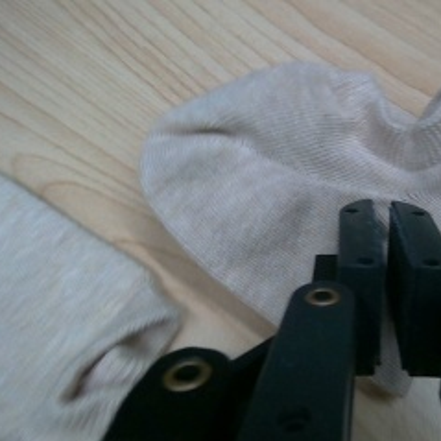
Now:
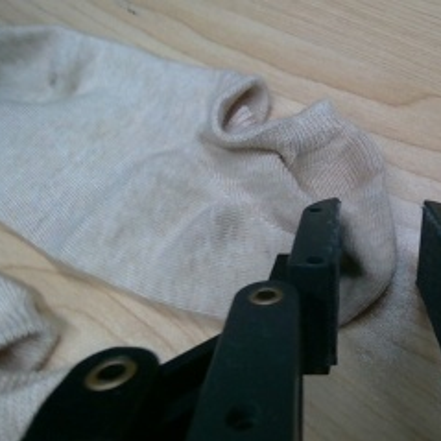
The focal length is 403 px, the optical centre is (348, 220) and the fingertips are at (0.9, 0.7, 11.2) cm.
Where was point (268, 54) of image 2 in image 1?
[381, 57]
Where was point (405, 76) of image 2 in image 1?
out of view
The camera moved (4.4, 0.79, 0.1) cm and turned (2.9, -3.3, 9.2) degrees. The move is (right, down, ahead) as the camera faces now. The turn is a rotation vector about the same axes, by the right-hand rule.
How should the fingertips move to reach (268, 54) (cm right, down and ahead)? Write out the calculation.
Same point in image 1: (381, 57)
Lens distortion: small
Corrected for the turn = (381, 57) rotated by (-2.9, 3.3, -9.2) degrees = (379, 75)
Shift in x = 379 - 268 = 111 px
Pixels from centre = 379 - 348 = 31 px
Depth = (focal length * move right - pixels from centre * move ahead) / shift = (403 * 4.4 - 31 * 0.1) / 111 = (1773.2 - 3.1) / 111 = 1770.1 / 111 = 15.9 cm
Right of the camera = (x - centre x) * depth / focal length = (268 - 348) * 15.9 / 403 = -3.2 cm
Down from the camera = (y - centre y) * depth / focal length = (54 - 220) * 15.9 / 403 = -6.5 cm
From the fingertips = (right, down, depth) - fingertips = (-3.2, -6.5, 15.9) - (0.9, 0.7, 11.2) = (-4.1, -7.2, 4.7) cm
Between the fingers? no
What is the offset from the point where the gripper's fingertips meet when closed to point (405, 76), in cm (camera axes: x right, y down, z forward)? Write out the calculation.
Same point in image 1: out of view, so can't triangulate
Depth by eye ~ 14.9 cm
Right of the camera = (x - centre x) * depth / focal length = (405 - 348) * 14.9 / 403 = 2.1 cm
Down from the camera = (y - centre y) * depth / focal length = (76 - 220) * 14.9 / 403 = -5.3 cm
From the fingertips = (right, down, depth) - fingertips = (2.1, -5.3, 14.9) - (0.9, 0.7, 11.2) = (1.2, -6.0, 3.7) cm
Between the fingers? no
